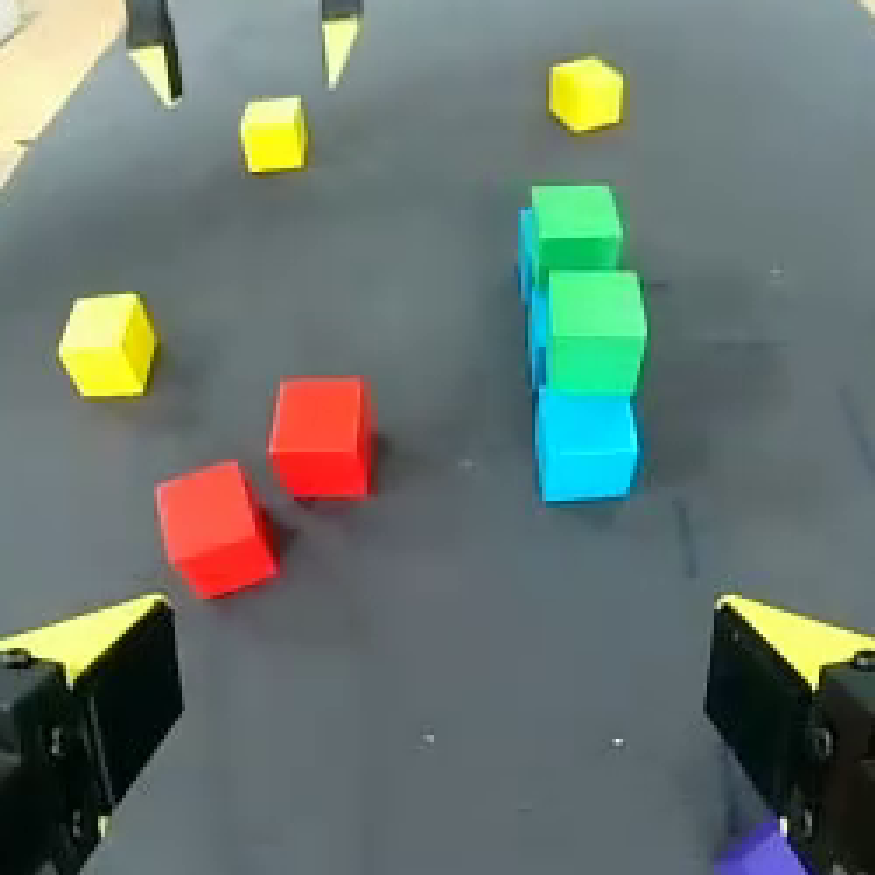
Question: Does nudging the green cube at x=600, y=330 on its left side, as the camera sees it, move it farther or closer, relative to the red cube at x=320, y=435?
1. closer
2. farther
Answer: 2

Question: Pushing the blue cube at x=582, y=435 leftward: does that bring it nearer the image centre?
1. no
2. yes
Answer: 2

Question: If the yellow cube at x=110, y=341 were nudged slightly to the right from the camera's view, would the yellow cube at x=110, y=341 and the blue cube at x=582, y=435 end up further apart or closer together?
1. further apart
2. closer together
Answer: 2

